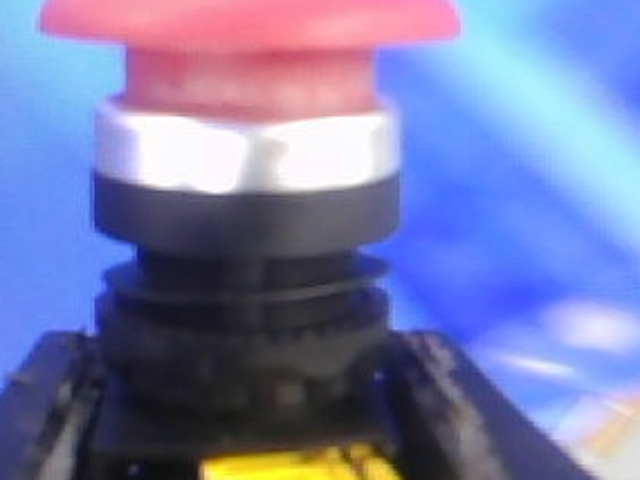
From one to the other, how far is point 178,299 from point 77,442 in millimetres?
16

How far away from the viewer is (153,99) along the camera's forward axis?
0.100m

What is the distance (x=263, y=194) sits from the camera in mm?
98

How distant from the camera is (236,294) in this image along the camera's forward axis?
0.333 feet

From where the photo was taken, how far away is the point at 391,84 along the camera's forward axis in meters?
0.205

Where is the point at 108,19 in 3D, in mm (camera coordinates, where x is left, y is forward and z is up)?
(18, 95, 19)

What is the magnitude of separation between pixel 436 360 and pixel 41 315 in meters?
0.223

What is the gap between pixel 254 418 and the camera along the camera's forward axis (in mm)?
102

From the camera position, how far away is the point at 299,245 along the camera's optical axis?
10.1cm

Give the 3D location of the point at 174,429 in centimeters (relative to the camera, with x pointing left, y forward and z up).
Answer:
(1.3, 10.0, -1.7)

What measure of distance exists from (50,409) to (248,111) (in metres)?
0.032

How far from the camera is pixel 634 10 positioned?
45.6cm

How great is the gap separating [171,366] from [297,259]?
15 millimetres

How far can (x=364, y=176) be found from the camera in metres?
0.104

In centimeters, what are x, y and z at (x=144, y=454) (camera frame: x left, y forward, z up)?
(1.5, 9.7, -1.9)

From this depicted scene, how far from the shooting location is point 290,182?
99 mm
